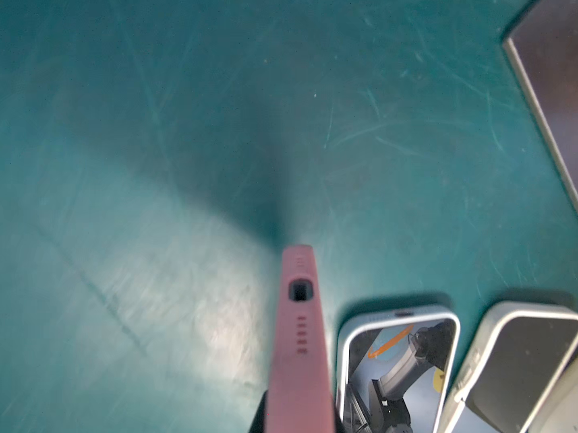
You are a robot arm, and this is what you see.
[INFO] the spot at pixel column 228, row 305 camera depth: 5.4 in
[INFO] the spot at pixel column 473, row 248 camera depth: 5.9 in
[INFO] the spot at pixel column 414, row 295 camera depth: 6.0 in
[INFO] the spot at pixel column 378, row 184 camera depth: 5.2 in
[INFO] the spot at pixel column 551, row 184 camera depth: 5.7 in
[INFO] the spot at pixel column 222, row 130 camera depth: 4.6 in
